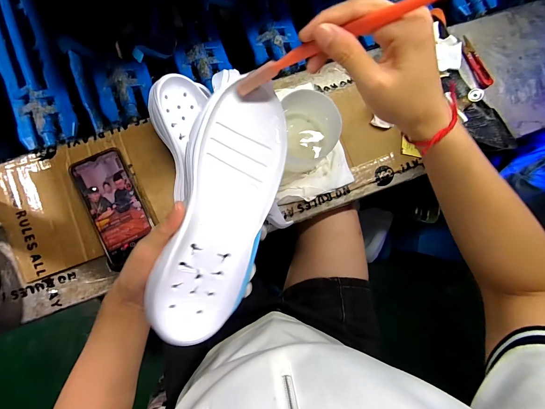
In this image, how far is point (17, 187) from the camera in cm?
41.6

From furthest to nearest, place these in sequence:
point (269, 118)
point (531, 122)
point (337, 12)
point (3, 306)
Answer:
1. point (531, 122)
2. point (3, 306)
3. point (269, 118)
4. point (337, 12)

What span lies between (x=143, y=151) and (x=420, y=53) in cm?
39.7

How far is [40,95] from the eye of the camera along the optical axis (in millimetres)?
473

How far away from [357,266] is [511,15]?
1.848 ft

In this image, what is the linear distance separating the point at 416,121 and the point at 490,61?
0.459 meters

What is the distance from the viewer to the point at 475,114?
43.6 cm

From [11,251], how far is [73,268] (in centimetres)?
8.9

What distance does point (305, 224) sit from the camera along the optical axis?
1.784ft

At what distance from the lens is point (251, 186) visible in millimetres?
283

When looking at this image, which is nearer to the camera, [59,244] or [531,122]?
[59,244]

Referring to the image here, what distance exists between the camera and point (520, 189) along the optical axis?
68.1 centimetres

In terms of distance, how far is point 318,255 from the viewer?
1.706 ft

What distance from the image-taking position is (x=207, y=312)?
0.266 m

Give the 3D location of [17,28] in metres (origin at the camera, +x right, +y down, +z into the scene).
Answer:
(-0.437, -0.301, 0.485)

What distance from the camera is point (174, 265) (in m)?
0.250

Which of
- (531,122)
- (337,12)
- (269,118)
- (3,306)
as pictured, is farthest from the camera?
(531,122)

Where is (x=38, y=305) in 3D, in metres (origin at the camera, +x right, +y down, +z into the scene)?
(-0.338, 0.145, 0.410)

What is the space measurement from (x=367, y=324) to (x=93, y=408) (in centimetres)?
40.4

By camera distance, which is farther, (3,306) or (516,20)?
(516,20)

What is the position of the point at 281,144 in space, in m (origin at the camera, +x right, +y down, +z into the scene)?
(0.010, -0.061, 0.291)

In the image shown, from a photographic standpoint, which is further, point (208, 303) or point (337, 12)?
point (208, 303)

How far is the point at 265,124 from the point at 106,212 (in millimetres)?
283
